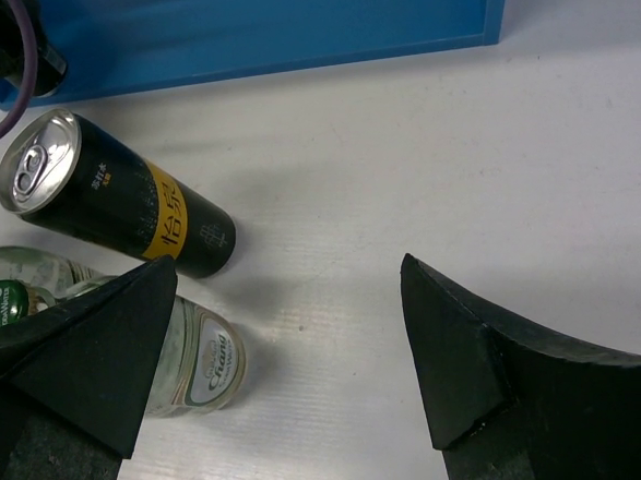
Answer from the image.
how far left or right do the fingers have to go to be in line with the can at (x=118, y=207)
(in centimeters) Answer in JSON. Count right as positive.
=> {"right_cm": -8.7}
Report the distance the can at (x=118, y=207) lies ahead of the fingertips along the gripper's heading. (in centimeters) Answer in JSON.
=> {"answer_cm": 5.8}
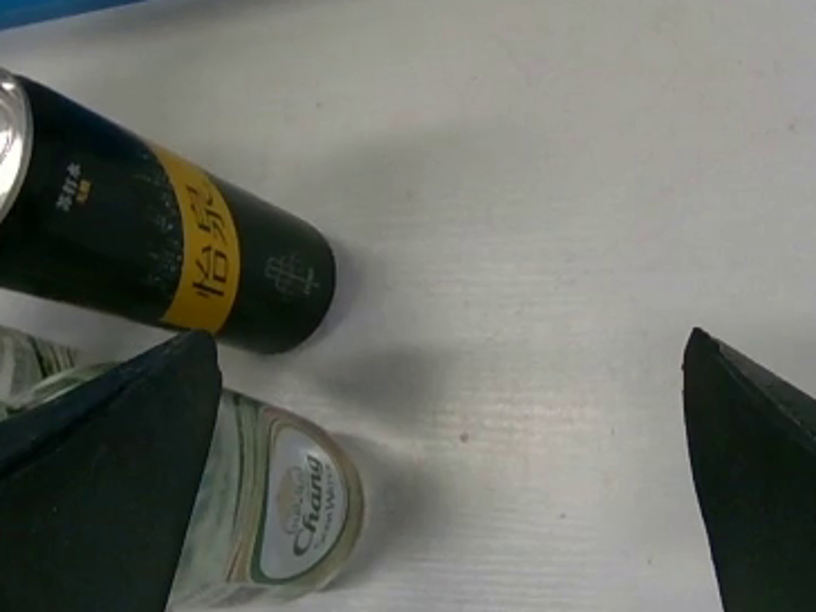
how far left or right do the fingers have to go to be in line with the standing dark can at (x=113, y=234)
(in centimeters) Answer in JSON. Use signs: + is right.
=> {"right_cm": -9.8}
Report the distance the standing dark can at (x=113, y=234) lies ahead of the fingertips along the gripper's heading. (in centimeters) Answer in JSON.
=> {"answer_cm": 7.9}
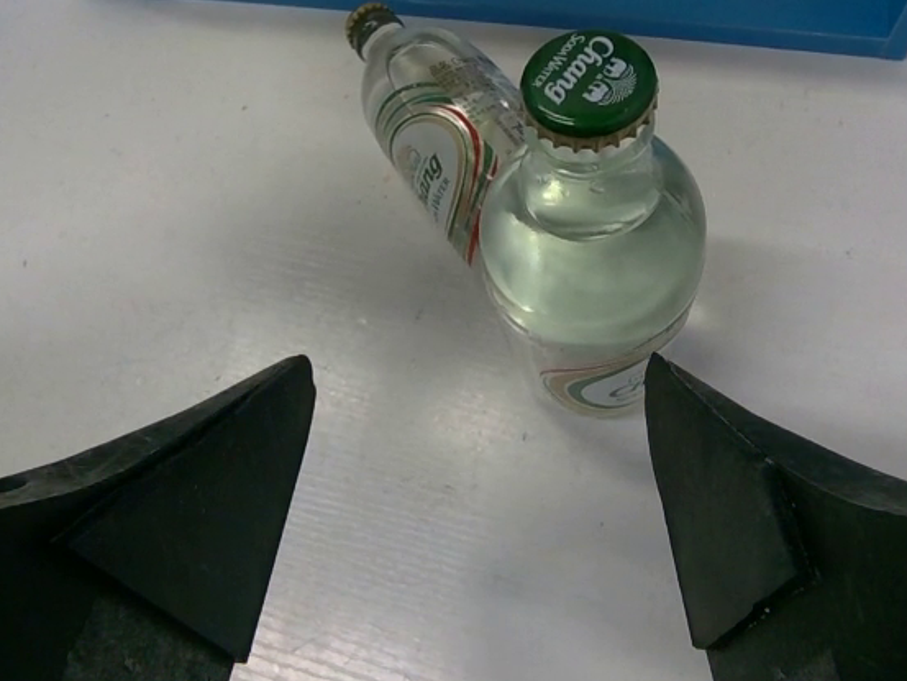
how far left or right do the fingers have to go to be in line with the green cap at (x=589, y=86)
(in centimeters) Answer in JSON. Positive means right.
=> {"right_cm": 2.3}
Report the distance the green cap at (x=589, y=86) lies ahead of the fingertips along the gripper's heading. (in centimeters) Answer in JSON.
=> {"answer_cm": 3.2}
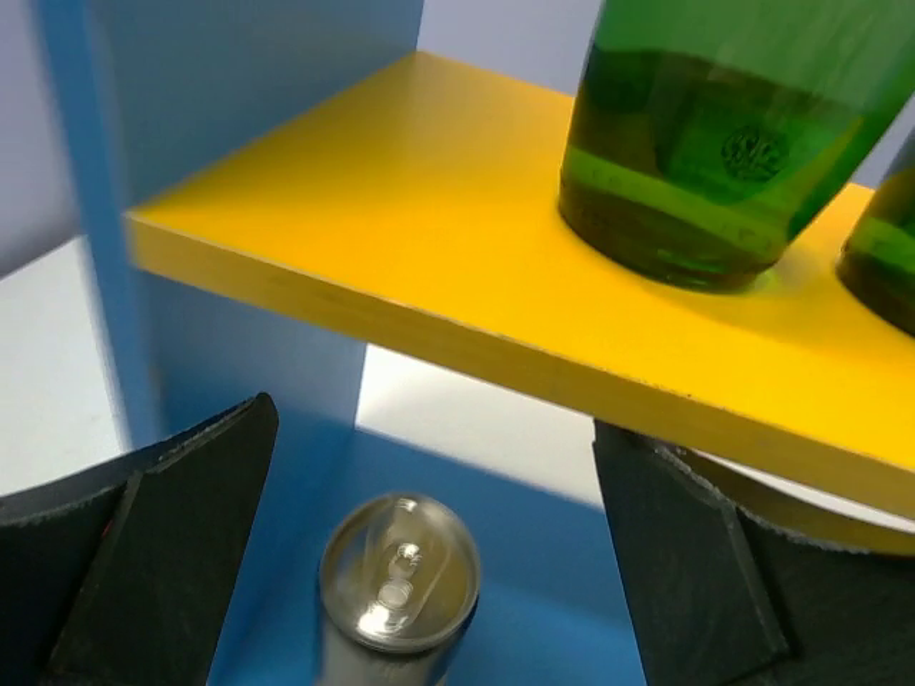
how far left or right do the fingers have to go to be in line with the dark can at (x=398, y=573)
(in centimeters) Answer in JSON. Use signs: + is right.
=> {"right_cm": -1.2}
